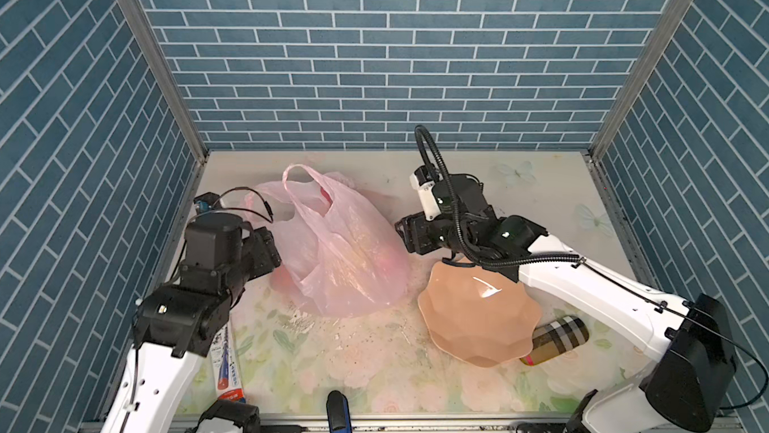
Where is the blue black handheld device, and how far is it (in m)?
(338, 412), 0.774 m
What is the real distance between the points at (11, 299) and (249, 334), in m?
0.405
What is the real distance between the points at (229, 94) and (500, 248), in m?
0.863
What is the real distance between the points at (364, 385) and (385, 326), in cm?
12.4
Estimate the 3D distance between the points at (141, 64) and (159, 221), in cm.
38.2
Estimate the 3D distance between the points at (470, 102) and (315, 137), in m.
0.457
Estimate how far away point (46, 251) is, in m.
0.693
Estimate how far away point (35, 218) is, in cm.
67.4
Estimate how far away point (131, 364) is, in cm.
43.4
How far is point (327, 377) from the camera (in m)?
0.833
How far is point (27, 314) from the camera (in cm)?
65.6
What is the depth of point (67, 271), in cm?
74.2
